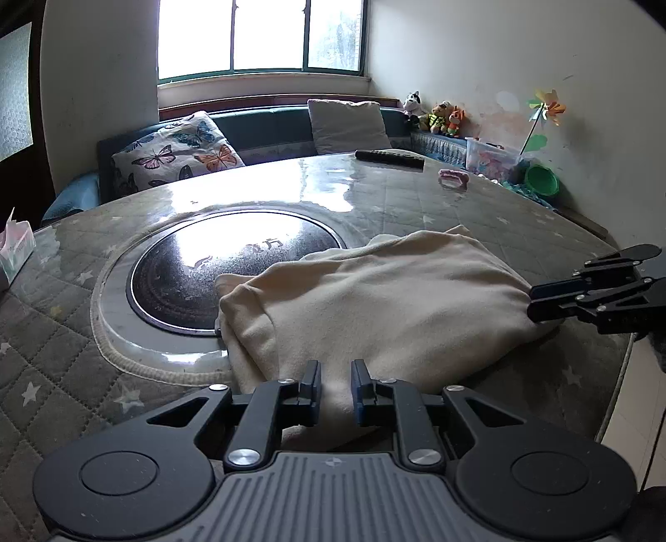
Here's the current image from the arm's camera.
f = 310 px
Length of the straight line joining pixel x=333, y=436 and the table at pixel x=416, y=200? Estimated: 0.406m.
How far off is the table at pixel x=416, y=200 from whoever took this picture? Somewhere near 0.459m.
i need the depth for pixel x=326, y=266 0.251m or so.
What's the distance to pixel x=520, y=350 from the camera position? About 0.214m.
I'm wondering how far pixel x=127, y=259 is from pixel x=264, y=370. approx 0.252m
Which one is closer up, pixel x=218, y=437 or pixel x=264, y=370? The closer one is pixel x=218, y=437.
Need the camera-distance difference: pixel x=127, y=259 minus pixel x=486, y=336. Pixel x=127, y=259 sits 0.110m further back.
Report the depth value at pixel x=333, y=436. Close to 0.140m.
